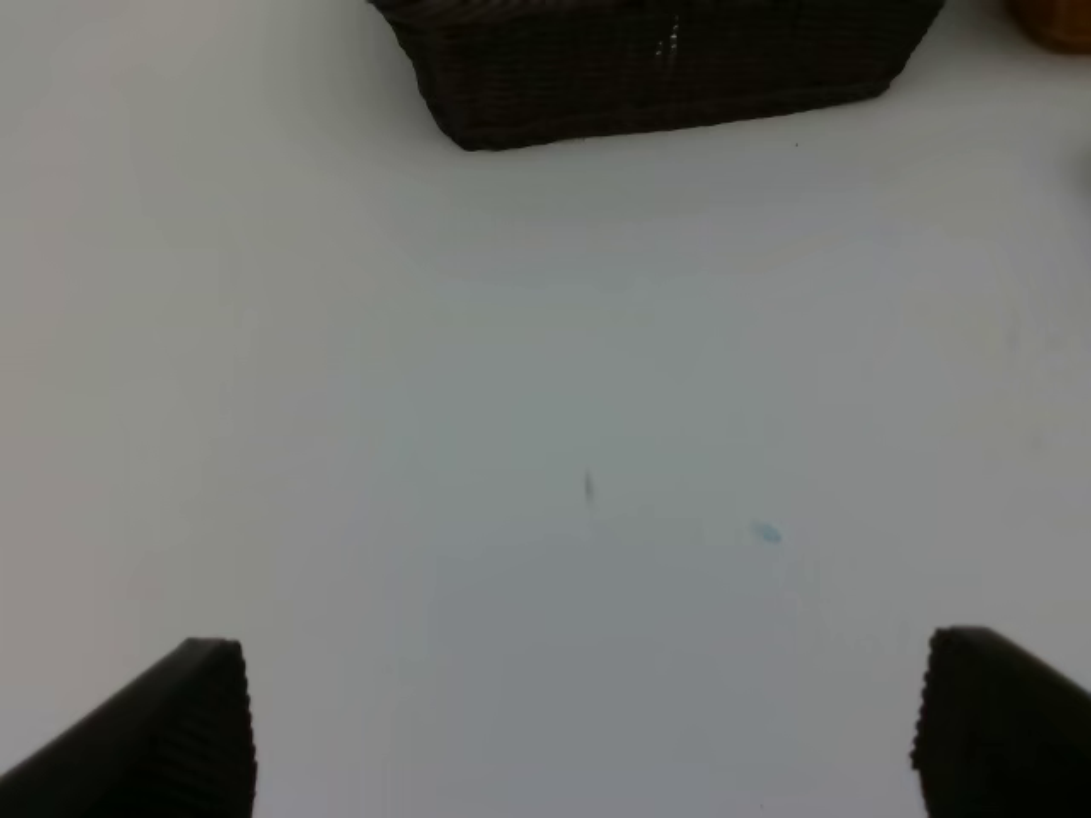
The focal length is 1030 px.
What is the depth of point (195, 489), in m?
0.414
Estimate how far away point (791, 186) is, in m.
0.518
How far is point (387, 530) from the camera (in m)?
0.403
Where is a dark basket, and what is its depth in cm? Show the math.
Pixel: (667, 77)
Edges: (415, 75), (897, 75)
Size in the image = 897 - 415 = 482 px
True size ≈ 24.8 cm
Depth = focal length · true size / size in the image = 1030 · 24.8 / 482 = 53.0 cm
